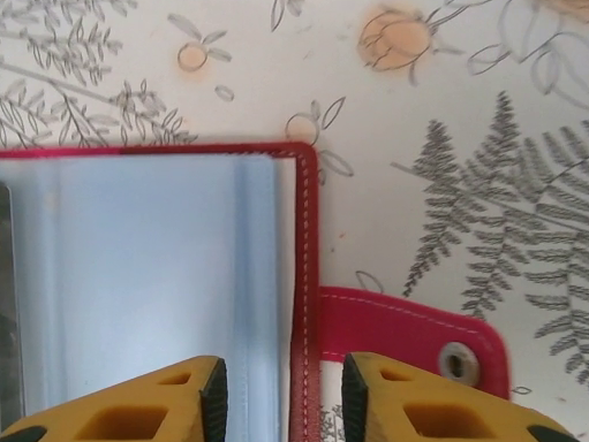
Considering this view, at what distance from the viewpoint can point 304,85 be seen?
0.129 m

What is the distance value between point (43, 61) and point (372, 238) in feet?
0.373

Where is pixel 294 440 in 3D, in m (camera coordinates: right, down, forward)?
(0.000, 0.065, 0.135)

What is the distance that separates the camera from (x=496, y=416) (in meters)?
0.068

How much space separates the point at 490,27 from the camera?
12.3cm

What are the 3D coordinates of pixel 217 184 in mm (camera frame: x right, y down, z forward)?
(-22, -10, 129)

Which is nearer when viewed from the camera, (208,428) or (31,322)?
(208,428)

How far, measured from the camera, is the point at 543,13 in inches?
4.79

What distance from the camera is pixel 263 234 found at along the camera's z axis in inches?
5.07

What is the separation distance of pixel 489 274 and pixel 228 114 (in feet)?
0.284

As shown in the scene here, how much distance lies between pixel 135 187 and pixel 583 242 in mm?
126

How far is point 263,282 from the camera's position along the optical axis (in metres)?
0.130

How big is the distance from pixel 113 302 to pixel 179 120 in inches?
2.25

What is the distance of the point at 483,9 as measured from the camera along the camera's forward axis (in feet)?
0.403

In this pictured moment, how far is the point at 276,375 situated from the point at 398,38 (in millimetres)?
102

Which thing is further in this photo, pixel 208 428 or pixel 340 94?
pixel 340 94

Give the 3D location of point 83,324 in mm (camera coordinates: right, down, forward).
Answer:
(-63, 31, 134)

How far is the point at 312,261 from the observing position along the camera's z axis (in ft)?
0.426

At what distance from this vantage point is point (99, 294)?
13.3 cm
